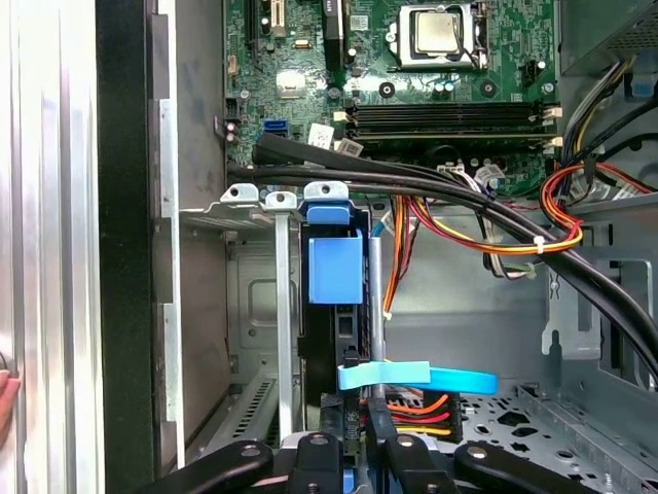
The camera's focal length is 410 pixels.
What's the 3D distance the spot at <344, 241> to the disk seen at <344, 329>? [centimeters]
approximately 3.6 centimetres

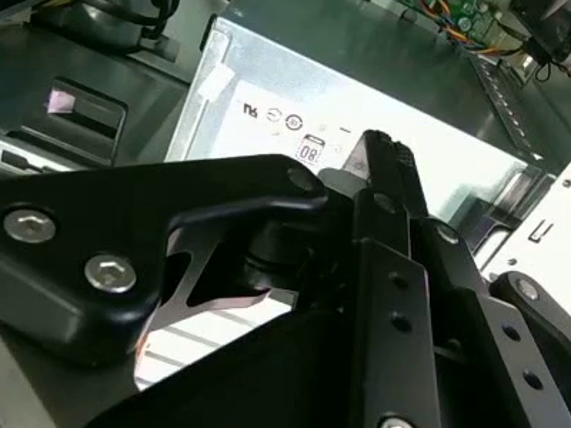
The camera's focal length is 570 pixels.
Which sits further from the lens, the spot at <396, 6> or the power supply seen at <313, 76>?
the spot at <396, 6>

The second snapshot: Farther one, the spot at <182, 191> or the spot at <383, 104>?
the spot at <383, 104>

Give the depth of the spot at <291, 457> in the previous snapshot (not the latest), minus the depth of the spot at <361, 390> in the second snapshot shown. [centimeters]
3.9 centimetres

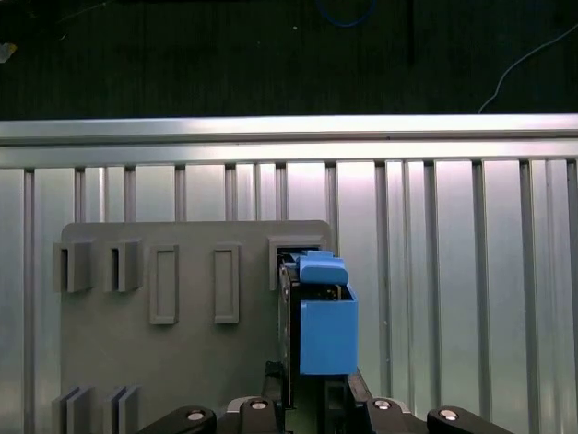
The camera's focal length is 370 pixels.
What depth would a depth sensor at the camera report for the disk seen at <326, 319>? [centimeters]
approximately 12.2 centimetres

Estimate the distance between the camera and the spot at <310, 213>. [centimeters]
approximately 28.9 centimetres

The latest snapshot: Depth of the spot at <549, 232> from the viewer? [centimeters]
approximately 29.4 centimetres

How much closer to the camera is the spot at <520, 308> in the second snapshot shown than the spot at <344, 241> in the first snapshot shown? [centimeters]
5.3 centimetres

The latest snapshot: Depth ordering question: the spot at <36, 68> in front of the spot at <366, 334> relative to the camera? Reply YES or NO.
NO

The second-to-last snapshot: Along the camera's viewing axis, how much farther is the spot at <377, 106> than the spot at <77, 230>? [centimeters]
approximately 12.9 centimetres

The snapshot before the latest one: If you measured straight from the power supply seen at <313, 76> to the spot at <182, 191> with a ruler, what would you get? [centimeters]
approximately 12.2 centimetres

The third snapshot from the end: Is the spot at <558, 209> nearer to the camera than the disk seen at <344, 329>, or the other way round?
the disk seen at <344, 329>

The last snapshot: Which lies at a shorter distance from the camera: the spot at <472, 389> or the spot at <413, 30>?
the spot at <472, 389>

